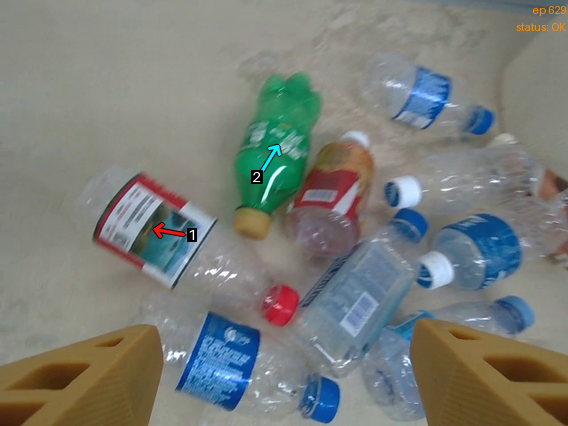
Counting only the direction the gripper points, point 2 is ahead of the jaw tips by 208 mm.
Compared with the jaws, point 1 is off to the left.
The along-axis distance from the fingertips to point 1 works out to 134 mm.
